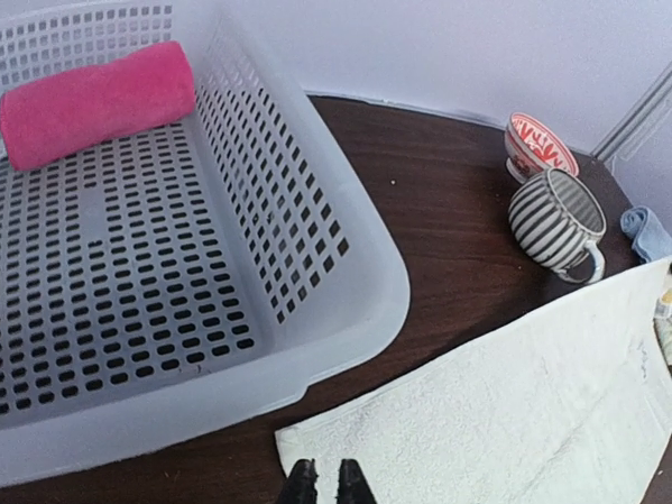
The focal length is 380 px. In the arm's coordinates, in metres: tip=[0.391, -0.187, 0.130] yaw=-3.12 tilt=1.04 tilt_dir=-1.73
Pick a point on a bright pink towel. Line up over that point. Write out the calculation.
Bright pink towel: pixel (64, 112)
Going straight down, the gripper lands at: (264, 487)
Gap right in the picture ≈ -0.182 m
Gap up in the picture ≈ 0.210 m
Picture right, in the arm's axes = (cos(yaw), sin(yaw)) = (cos(-3.12), sin(-3.12)) = (-1.000, -0.022)
Picture up, in the arm's axes = (-sin(yaw), cos(yaw)) = (0.022, -1.000)
Move = gap right × picture right + gap up × picture up = -0.182 × (-1.000, -0.022) + 0.210 × (0.022, -1.000) = (0.187, -0.206) m
Target = tip + move = (0.391, -0.187) + (0.187, -0.206) = (0.578, -0.393) m
Length of the move = √(0.187² + (-0.206)²) = 0.278 m
Lined up before the move (within 0.02 m)? 0.278 ≥ 0.02, so no
